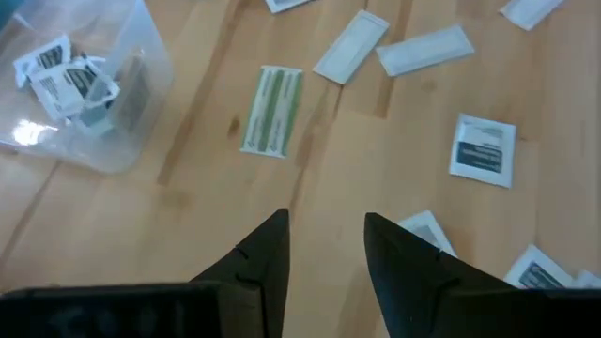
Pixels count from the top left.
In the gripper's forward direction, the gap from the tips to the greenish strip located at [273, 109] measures 18.0 cm.
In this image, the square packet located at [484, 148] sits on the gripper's right.
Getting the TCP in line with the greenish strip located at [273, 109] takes 3.7 cm to the left and 1.4 cm up.
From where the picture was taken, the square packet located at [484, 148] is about 25.5 cm away.
